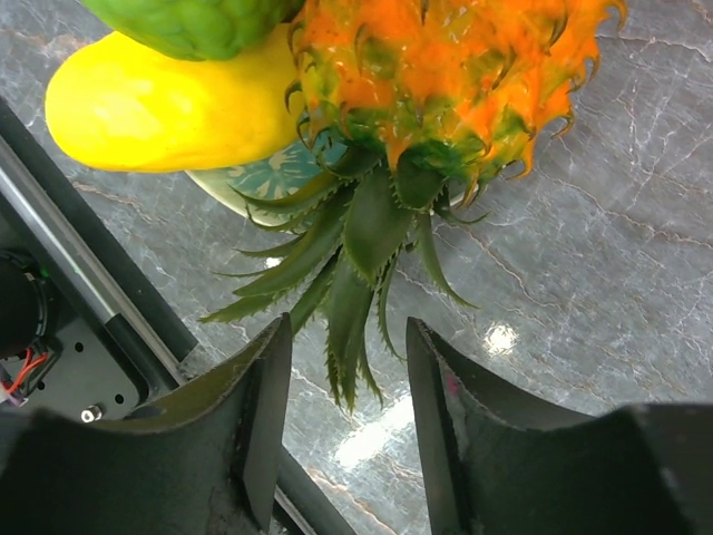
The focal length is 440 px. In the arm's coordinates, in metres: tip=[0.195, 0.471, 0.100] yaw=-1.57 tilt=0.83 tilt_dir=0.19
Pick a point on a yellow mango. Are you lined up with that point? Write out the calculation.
Yellow mango: at (127, 108)
Spot straight below the gripper: (354, 324)
Gap right in the picture ≈ -0.087 m
Gap up in the picture ≈ 0.081 m
Picture right, in the arm's axes = (cos(yaw), sin(yaw)) = (cos(-1.57), sin(-1.57)) = (0.001, -1.000)
Picture up, in the arm's axes = (-sin(yaw), cos(yaw)) = (1.000, 0.001)
Move = gap right × picture right + gap up × picture up = -0.087 × (0.001, -1.000) + 0.081 × (1.000, 0.001) = (0.081, 0.087) m
Goal = tip + move = (0.195, 0.471) + (0.081, 0.087) = (0.276, 0.558) m
Length of the move = √(0.081² + 0.087²) = 0.119 m
Lined up (within 0.02 m)? 0.119 ≥ 0.02, so no
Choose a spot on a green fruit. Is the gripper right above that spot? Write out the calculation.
Green fruit: at (196, 30)
Spot straight below the gripper: (354, 324)
Gap right in the picture ≈ -0.040 m
Gap up in the picture ≈ 0.091 m
Picture right, in the arm's axes = (cos(yaw), sin(yaw)) = (cos(-1.57), sin(-1.57)) = (0.001, -1.000)
Picture up, in the arm's axes = (-sin(yaw), cos(yaw)) = (1.000, 0.001)
Move = gap right × picture right + gap up × picture up = -0.040 × (0.001, -1.000) + 0.091 × (1.000, 0.001) = (0.091, 0.040) m
Goal = tip + move = (0.195, 0.471) + (0.091, 0.040) = (0.286, 0.511) m
Length of the move = √(0.091² + 0.040²) = 0.099 m
Lined up (within 0.02 m)? 0.099 ≥ 0.02, so no
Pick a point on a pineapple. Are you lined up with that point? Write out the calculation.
Pineapple: at (437, 91)
Spot straight below the gripper: (354, 324)
Gap right in the picture ≈ 0.029 m
Gap up in the picture ≈ 0.070 m
Picture right, in the arm's axes = (cos(yaw), sin(yaw)) = (cos(-1.57), sin(-1.57)) = (0.001, -1.000)
Picture up, in the arm's axes = (-sin(yaw), cos(yaw)) = (1.000, 0.001)
Move = gap right × picture right + gap up × picture up = 0.029 × (0.001, -1.000) + 0.070 × (1.000, 0.001) = (0.070, -0.029) m
Goal = tip + move = (0.195, 0.471) + (0.070, -0.029) = (0.265, 0.442) m
Length of the move = √(0.070² + (-0.029)²) = 0.076 m
Lined up (within 0.02 m)? 0.076 ≥ 0.02, so no
